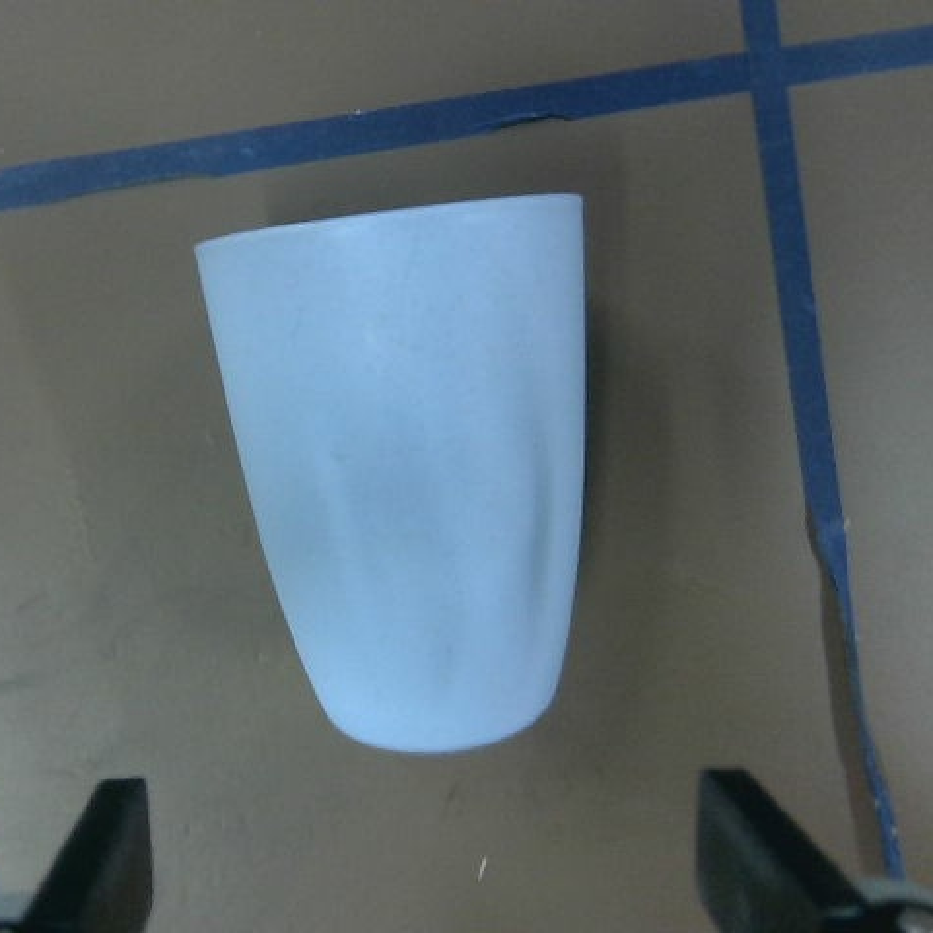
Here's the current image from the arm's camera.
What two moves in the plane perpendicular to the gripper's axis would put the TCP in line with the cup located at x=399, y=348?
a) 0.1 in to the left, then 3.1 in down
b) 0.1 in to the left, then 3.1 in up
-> b)
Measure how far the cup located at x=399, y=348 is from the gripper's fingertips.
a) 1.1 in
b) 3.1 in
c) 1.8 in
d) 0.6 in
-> b)
